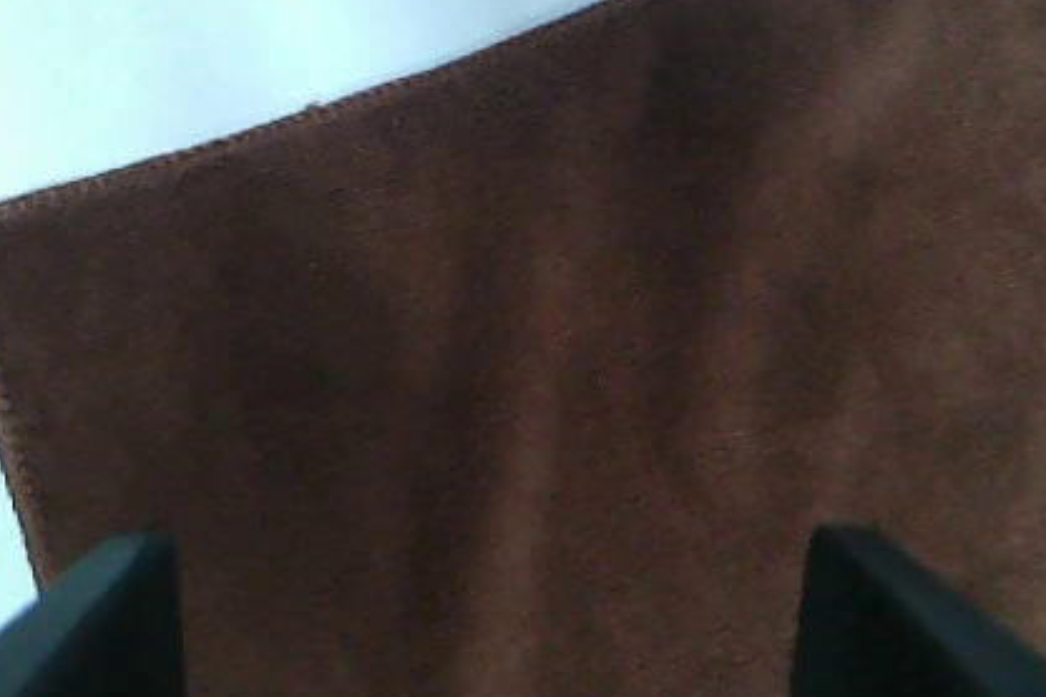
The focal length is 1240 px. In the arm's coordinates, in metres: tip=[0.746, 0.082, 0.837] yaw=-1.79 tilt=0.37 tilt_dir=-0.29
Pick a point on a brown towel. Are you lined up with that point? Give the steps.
Brown towel: at (494, 363)
Spot straight below the gripper: (456, 469)
Gap right in the image ≈ 0.007 m
Gap up in the image ≈ 0.019 m
Image right, in the arm's axes = (cos(yaw), sin(yaw)) = (cos(-1.79), sin(-1.79)) = (-0.217, -0.976)
Image up, in the arm's axes = (-sin(yaw), cos(yaw)) = (0.976, -0.217)
Move = gap right × image right + gap up × image up = 0.007 × (-0.217, -0.976) + 0.019 × (0.976, -0.217) = (0.017, -0.011) m
New position = tip + move = (0.746, 0.082) + (0.017, -0.011) = (0.763, 0.071) m
Distance to move = √(0.017² + (-0.011)²) = 0.02025 m
Lined up (within 0.02 m)? 0.02025 ≥ 0.02, so no
